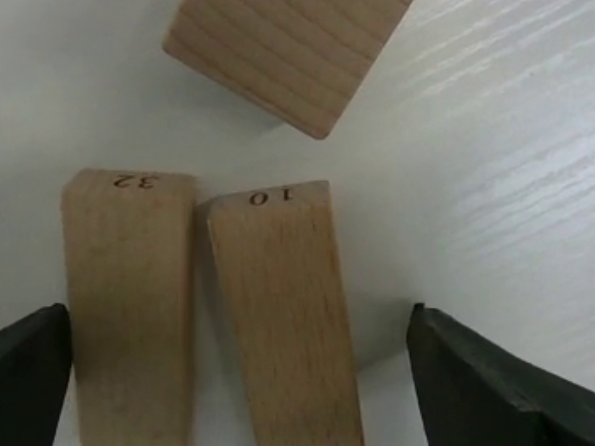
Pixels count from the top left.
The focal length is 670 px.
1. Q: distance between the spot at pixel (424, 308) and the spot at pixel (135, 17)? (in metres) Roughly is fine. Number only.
0.08
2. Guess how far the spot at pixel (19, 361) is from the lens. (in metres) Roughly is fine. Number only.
0.11
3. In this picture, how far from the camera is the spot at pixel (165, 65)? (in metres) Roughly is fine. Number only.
0.13
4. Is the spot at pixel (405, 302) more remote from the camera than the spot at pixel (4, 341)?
Yes
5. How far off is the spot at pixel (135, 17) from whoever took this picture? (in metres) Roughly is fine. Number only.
0.13
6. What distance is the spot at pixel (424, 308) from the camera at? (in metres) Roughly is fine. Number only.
0.14
